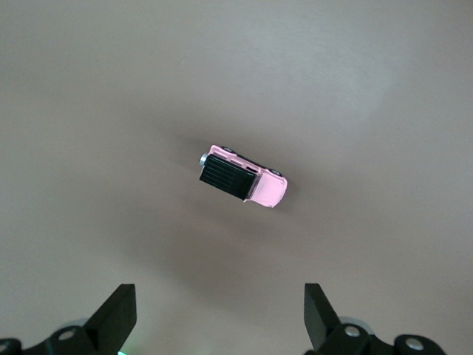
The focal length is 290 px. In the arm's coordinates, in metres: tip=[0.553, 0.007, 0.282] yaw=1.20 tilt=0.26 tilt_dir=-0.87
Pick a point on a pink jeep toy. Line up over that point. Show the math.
Pink jeep toy: at (227, 170)
Where the gripper would land: (253, 171)
Gap right in the image ≈ -0.034 m
Gap up in the image ≈ 0.004 m
Image right, in the arm's axes = (cos(yaw), sin(yaw)) = (cos(1.20), sin(1.20)) = (0.362, 0.932)
Image up, in the arm's axes = (-sin(yaw), cos(yaw)) = (-0.932, 0.362)
Move = gap right × image right + gap up × image up = -0.034 × (0.362, 0.932) + 0.004 × (-0.932, 0.362) = (-0.016, -0.030) m
Goal = tip + move = (0.553, 0.007) + (-0.016, -0.030) = (0.537, -0.023) m
Distance to move = √((-0.016)² + (-0.030)²) = 0.034 m
Lined up before the move (within 0.02 m)? 0.034 ≥ 0.02, so no
